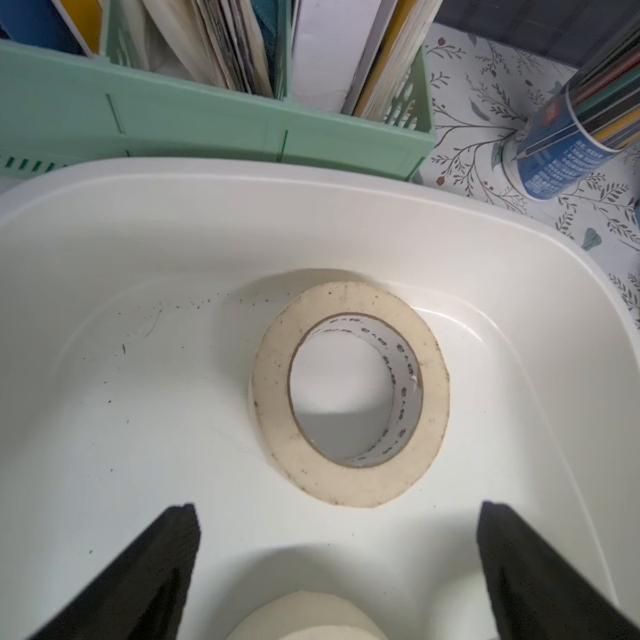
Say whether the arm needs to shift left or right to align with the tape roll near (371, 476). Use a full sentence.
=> From the hand's current position, the tape roll near (371, 476) is to the right.
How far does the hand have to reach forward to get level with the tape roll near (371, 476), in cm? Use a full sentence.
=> Counting only the direction the gripper points, the tape roll near (371, 476) is ahead of the jaw tips by 7.3 cm.
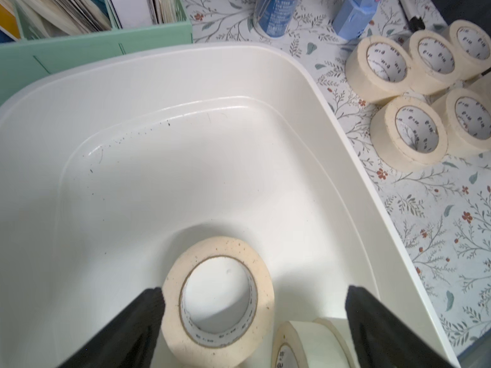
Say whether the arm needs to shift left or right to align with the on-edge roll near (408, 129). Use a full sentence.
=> From the hand's current position, the on-edge roll near (408, 129) is to the right.
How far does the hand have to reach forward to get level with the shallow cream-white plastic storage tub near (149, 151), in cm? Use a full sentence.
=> Counting only the direction the gripper points, the shallow cream-white plastic storage tub near (149, 151) is ahead of the jaw tips by 20.6 cm.
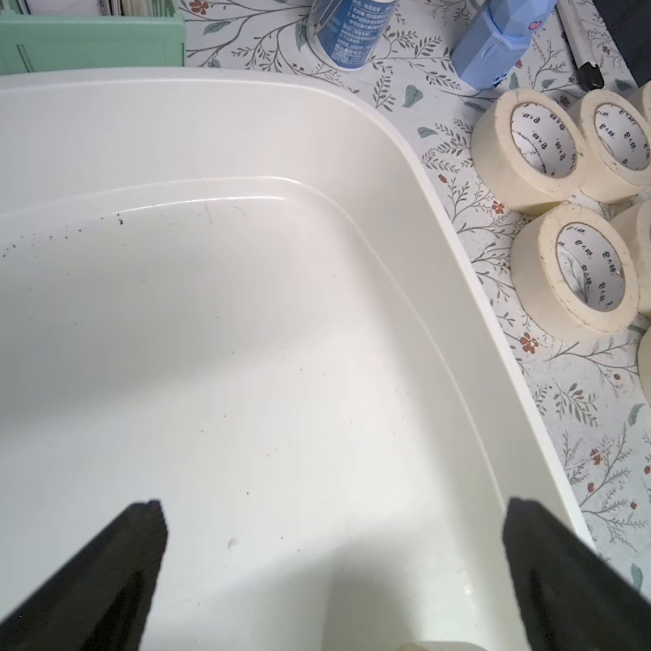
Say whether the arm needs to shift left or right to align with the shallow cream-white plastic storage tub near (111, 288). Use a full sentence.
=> From the hand's current position, the shallow cream-white plastic storage tub near (111, 288) is to the left.
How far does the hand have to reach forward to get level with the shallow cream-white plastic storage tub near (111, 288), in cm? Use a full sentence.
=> Counting only the direction the gripper points, the shallow cream-white plastic storage tub near (111, 288) is ahead of the jaw tips by 16.4 cm.
